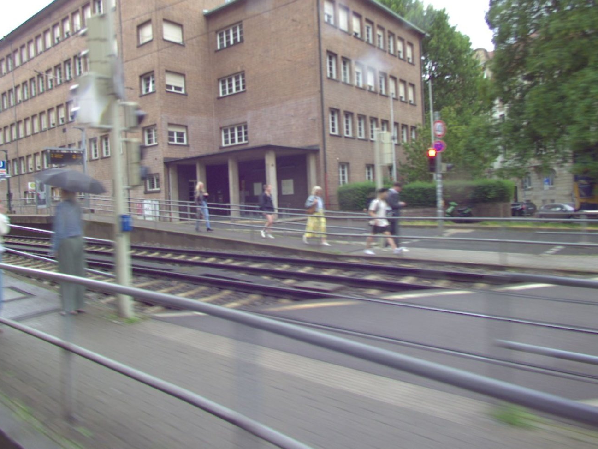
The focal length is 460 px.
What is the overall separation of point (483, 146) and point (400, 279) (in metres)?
15.2

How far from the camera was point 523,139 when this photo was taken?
2372 centimetres

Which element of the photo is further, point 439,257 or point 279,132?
point 279,132

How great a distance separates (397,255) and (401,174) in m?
23.9

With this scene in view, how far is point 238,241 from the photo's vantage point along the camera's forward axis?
45.1 ft

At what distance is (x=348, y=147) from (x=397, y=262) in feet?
66.0

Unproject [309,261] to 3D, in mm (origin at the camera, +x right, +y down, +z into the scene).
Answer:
(219, 833, 10898)

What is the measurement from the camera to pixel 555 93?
56.9 feet

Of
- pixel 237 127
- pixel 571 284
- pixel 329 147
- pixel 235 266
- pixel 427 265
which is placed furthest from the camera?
pixel 237 127

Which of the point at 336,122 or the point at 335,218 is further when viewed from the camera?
the point at 336,122

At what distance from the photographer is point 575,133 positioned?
733 inches

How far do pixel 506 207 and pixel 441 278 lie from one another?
21947 mm

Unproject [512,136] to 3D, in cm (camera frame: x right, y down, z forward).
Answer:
(883, -356, 1979)

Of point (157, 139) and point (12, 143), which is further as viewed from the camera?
point (12, 143)

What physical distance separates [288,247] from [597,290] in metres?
7.24

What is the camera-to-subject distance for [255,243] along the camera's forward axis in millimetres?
13316

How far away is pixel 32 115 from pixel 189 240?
3421 cm

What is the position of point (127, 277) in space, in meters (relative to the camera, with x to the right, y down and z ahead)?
(-3.77, 1.14, 9.89)

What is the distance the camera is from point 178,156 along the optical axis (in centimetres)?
2983

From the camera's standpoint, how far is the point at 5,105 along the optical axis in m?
44.5

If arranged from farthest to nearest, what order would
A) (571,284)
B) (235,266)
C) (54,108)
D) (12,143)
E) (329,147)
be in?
1. (12,143)
2. (54,108)
3. (329,147)
4. (235,266)
5. (571,284)

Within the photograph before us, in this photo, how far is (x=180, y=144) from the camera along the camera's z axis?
115 feet

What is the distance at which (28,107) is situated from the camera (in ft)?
133
